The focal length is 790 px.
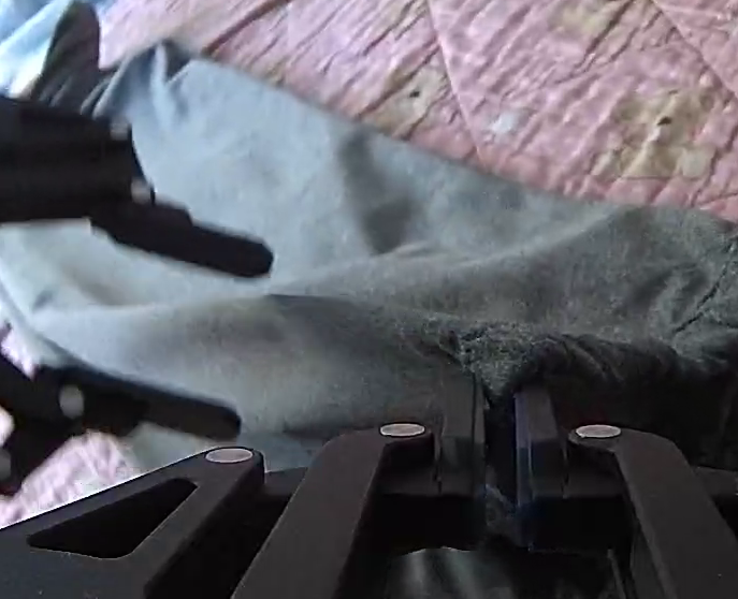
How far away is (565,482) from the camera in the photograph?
0.299 ft

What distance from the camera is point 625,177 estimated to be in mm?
347

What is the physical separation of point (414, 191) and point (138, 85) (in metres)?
0.414

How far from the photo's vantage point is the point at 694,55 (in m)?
0.370

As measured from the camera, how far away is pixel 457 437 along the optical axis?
0.333ft

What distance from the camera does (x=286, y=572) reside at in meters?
0.069

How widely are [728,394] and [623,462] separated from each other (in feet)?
0.358

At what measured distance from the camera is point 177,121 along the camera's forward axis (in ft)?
2.066

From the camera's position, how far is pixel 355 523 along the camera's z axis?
0.253 ft

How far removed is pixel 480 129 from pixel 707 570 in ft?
1.264

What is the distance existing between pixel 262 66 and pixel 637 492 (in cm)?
61.2

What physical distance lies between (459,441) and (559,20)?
1.346 feet

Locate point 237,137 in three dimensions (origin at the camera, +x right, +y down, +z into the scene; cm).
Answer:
(-9.2, -10.9, 54.2)

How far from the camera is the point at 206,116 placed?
59.6cm

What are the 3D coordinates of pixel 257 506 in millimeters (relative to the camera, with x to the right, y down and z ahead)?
(-13, 23, 89)

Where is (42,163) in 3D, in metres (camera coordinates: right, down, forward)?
(-0.098, -0.037, 0.223)

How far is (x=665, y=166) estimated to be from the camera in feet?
1.103

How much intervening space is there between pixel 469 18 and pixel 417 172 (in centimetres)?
16.4
